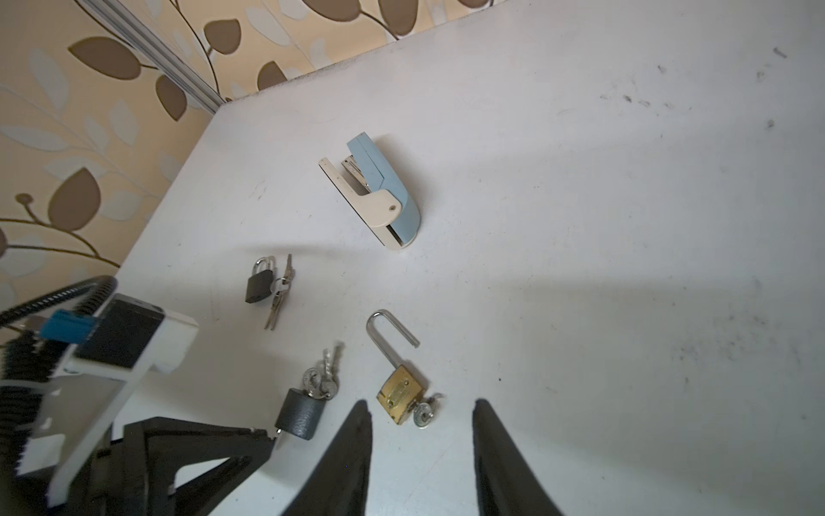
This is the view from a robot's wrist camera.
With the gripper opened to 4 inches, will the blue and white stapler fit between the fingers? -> Yes
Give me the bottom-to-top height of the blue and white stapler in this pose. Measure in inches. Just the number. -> 1.6
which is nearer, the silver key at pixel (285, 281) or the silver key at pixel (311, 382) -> silver key at pixel (311, 382)
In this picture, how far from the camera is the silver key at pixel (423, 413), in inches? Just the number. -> 8.2
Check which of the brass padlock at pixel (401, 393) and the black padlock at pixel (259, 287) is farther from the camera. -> black padlock
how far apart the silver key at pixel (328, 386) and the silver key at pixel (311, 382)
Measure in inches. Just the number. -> 0.8
